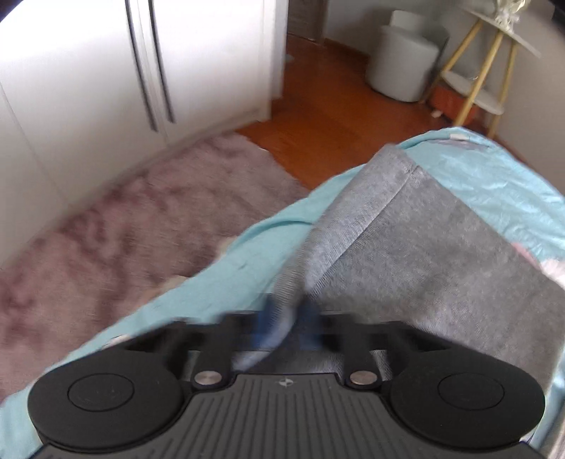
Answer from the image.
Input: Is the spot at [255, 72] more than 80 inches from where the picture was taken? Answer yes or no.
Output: no
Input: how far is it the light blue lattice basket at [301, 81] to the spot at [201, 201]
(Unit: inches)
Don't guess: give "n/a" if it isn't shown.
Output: n/a
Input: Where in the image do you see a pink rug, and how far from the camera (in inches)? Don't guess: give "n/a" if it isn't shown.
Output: [123, 230], 28.5 inches
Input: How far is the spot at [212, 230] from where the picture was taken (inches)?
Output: 29.7 inches
